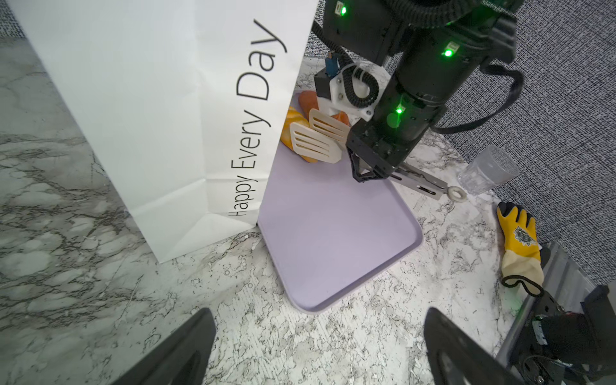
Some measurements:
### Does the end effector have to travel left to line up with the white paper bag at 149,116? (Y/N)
Y

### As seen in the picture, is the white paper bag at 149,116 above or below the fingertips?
above

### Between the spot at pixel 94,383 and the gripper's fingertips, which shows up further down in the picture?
the spot at pixel 94,383

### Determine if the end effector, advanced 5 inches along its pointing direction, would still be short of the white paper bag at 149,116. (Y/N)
N

